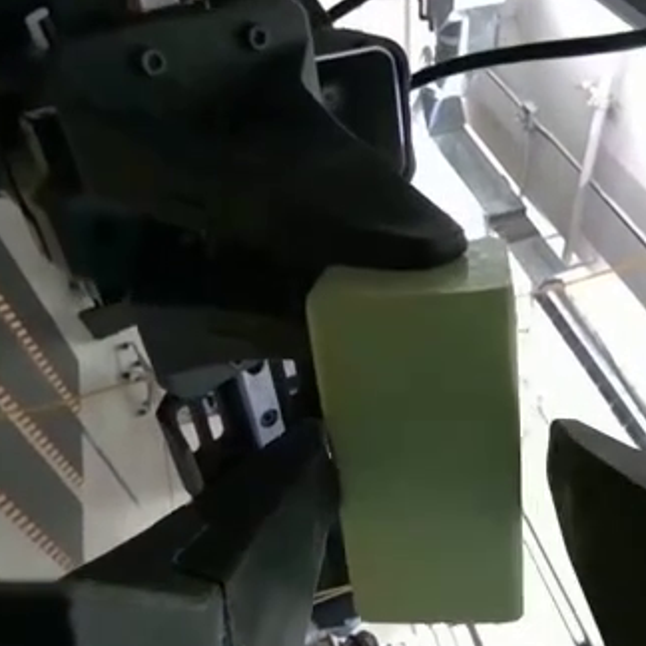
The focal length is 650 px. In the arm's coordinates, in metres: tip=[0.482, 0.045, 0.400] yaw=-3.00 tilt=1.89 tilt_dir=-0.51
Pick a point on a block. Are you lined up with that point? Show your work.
Block: at (417, 433)
Where the gripper would land if lowered straight down: (380, 473)
Error right in the picture ≈ -0.001 m
Error up in the picture ≈ -0.011 m (measured in the arm's xy plane; from this camera angle, the point appears above the landing spot)
Picture right, in the arm's axes = (cos(yaw), sin(yaw)) = (cos(-3.00), sin(-3.00)) = (-0.990, -0.141)
Picture up, in the arm's axes = (-sin(yaw), cos(yaw)) = (0.141, -0.990)
Move = error right × picture right + error up × picture up = -0.001 × (-0.990, -0.141) + (-0.011) × (0.141, -0.990) = (-0.001, 0.011) m
New position = tip + move = (0.482, 0.045) + (-0.001, 0.011) = (0.481, 0.056) m
Length of the move = √((-0.001)² + 0.011²) = 0.011 m
Lined up (within 0.02 m)? 0.011 < 0.02, so yes
